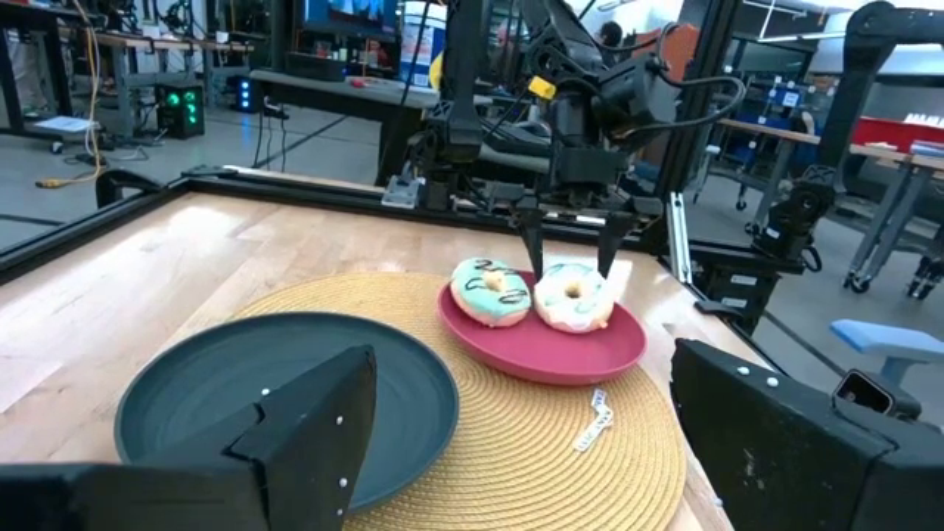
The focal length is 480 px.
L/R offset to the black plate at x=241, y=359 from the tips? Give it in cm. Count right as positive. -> -18
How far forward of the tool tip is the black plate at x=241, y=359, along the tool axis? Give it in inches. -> 8
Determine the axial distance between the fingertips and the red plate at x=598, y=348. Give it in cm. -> 30
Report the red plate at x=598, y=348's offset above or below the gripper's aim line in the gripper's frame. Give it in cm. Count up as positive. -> -17
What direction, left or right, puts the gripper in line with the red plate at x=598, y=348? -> right
